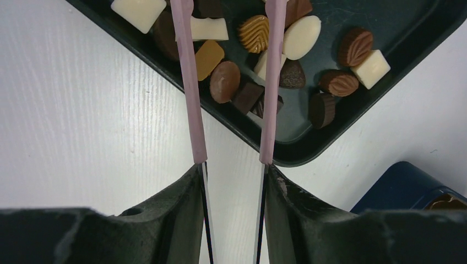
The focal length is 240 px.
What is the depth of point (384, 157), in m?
0.295
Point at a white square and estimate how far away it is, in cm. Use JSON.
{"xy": [373, 68], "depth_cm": 21.8}
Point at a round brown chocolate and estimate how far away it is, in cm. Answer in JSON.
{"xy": [224, 83], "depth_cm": 19.7}
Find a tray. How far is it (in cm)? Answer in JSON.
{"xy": [411, 25], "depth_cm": 22.3}
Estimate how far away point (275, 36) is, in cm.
10.4
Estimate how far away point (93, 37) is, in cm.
18.0
